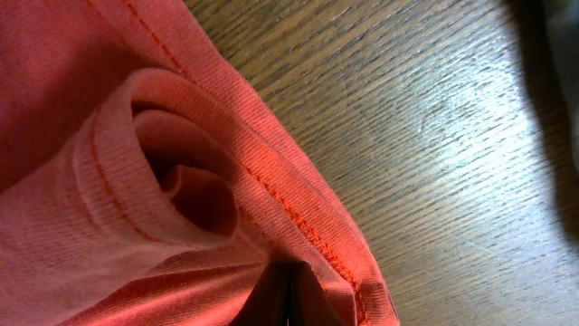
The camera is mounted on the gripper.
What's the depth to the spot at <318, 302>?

0.062m

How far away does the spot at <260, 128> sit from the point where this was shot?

0.071m

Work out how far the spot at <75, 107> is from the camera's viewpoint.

0.067m

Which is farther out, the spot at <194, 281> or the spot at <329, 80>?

The spot at <194, 281>

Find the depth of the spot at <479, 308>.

0.112m

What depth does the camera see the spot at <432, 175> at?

0.082m

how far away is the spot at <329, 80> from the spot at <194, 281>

0.071m

